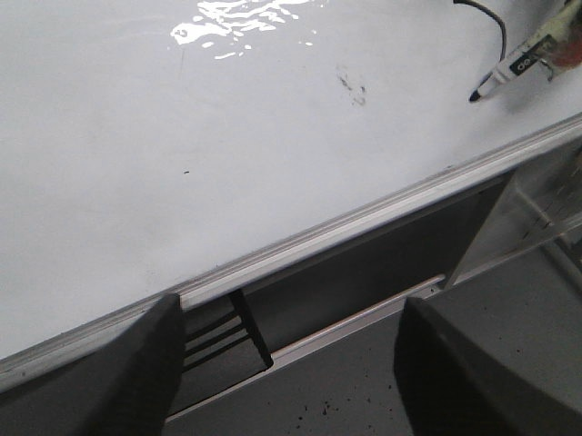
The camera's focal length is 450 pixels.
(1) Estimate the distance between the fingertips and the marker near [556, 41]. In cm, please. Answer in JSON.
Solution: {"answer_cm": 26.0}
